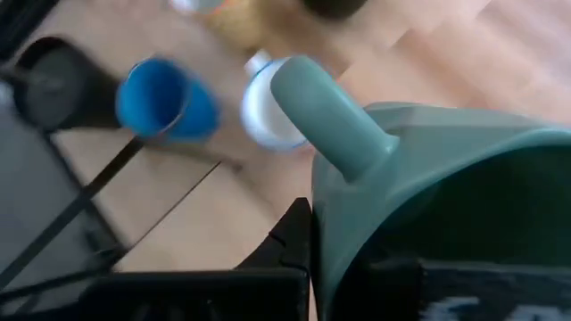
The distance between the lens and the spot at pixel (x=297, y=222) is 8.3 cm.
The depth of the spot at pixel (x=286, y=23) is 39.0 cm.
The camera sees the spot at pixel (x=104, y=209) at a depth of 43.1 cm.
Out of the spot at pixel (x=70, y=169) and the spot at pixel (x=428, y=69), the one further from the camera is the spot at pixel (x=70, y=169).
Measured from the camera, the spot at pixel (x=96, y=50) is 46.1 cm away.
